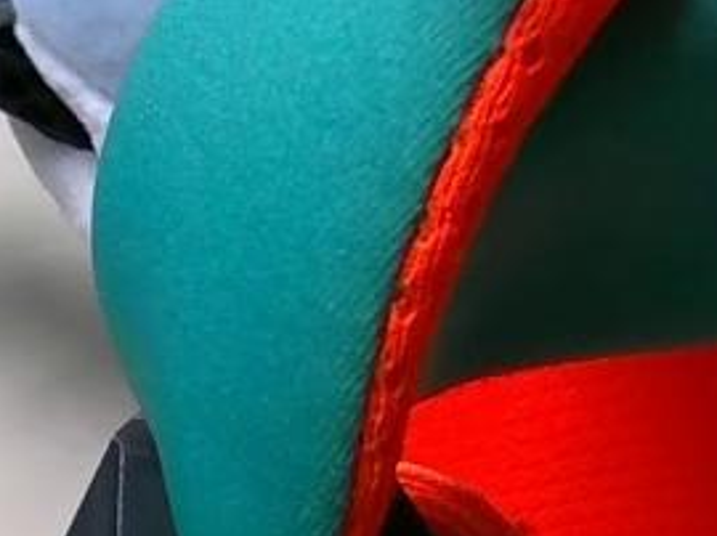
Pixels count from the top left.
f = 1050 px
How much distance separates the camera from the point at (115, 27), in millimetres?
230 mm
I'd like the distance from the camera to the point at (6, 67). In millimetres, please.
257 mm
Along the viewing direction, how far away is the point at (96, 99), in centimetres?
23.5 cm
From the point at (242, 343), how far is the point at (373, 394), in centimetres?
1.1 cm
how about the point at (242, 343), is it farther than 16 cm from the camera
No
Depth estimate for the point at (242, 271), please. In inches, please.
3.2 in
